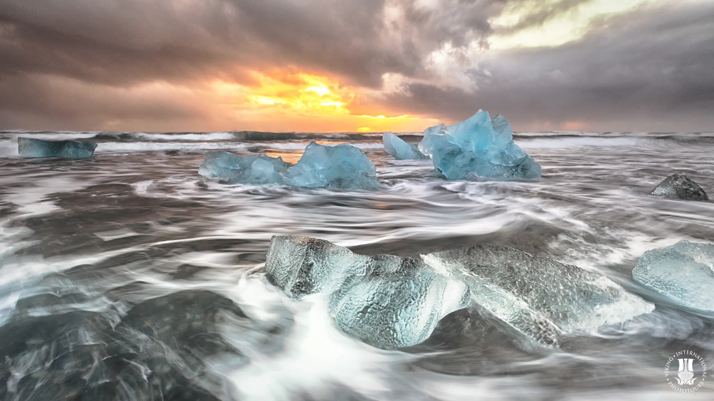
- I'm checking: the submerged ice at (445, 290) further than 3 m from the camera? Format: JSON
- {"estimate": false}
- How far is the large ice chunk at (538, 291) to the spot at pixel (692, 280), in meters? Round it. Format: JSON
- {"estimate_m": 0.51}
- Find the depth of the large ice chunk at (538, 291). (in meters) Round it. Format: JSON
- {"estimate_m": 1.17}
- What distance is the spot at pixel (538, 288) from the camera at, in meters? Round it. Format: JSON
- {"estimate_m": 1.18}
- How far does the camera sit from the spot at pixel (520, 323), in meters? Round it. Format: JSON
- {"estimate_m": 1.13}
